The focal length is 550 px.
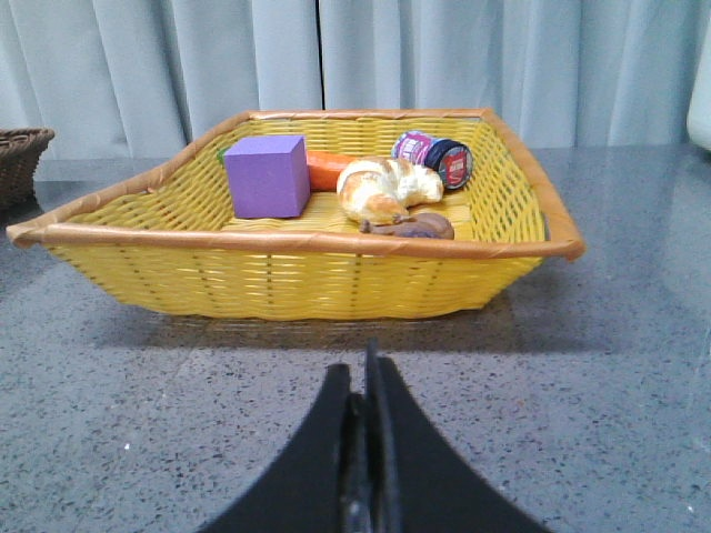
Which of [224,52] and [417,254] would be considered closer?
[417,254]

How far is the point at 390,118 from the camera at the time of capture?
60.8cm

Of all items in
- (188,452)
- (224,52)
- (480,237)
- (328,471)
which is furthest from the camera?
(224,52)

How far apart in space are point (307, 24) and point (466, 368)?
0.55 meters

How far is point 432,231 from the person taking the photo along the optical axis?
35.0 cm

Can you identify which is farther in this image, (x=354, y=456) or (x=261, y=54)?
(x=261, y=54)

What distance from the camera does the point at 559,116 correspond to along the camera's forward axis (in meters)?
0.72

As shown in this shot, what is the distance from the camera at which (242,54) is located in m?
0.73

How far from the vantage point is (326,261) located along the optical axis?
0.27m

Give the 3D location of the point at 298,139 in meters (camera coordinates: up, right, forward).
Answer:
(0.104, -0.049, 0.500)

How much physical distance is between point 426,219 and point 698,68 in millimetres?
519

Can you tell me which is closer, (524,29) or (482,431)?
(482,431)

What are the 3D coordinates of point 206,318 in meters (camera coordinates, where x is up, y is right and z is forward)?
(-0.040, -0.091, 0.342)

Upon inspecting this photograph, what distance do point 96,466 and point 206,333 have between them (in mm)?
105

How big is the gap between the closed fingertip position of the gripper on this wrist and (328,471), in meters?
0.04

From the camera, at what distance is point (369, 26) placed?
704mm

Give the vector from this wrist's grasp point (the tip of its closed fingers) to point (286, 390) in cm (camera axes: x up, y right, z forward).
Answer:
(-3.6, -3.6, 15.5)

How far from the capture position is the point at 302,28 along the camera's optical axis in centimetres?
69.4

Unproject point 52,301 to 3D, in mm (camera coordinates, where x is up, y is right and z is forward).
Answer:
(-33, -203, 374)

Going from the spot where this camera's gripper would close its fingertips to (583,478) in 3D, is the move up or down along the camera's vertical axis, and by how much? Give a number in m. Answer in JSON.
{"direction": "down", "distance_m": 0.055}

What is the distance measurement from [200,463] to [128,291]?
118 millimetres

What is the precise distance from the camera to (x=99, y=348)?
31.7 centimetres

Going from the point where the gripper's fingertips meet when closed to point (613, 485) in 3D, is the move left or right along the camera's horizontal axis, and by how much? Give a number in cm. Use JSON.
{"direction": "right", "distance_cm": 9.6}

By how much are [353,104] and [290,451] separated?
696 millimetres

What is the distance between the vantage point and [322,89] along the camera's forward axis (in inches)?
28.84

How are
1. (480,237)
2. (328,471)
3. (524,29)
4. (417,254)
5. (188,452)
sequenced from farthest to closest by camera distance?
(524,29), (480,237), (417,254), (188,452), (328,471)

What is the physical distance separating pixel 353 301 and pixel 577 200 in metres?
0.33
